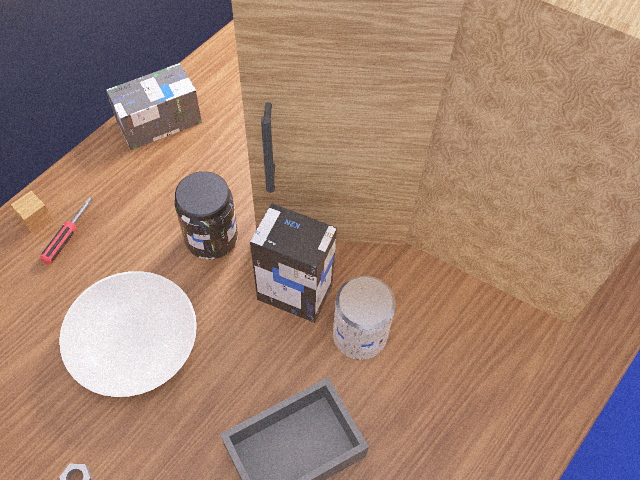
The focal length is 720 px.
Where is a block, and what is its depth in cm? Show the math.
Location: (31, 211)
Opposite edges: (22, 197), (41, 224)
Size in the image = √((41 − 22)² + (224 − 197)²) = 33 px
Actual size ≈ 4.6 cm
Depth = focal length × actual size / size in the image = 720 × 4.6 / 33 = 100.4 cm
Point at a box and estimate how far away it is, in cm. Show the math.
Location: (155, 106)
Opposite edges: (116, 120), (195, 91)
Size in the image = √((195 − 116)² + (120 − 91)²) = 84 px
Actual size ≈ 12.5 cm
Depth = focal length × actual size / size in the image = 720 × 12.5 / 84 = 107.1 cm
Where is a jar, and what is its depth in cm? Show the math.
Location: (206, 215)
Opposite edges: (179, 219), (234, 210)
Size in the image = √((234 − 179)² + (219 − 210)²) = 56 px
Actual size ≈ 7.4 cm
Depth = focal length × actual size / size in the image = 720 × 7.4 / 56 = 95.1 cm
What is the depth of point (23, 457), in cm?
89.7
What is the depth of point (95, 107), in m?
1.468
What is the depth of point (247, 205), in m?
1.090
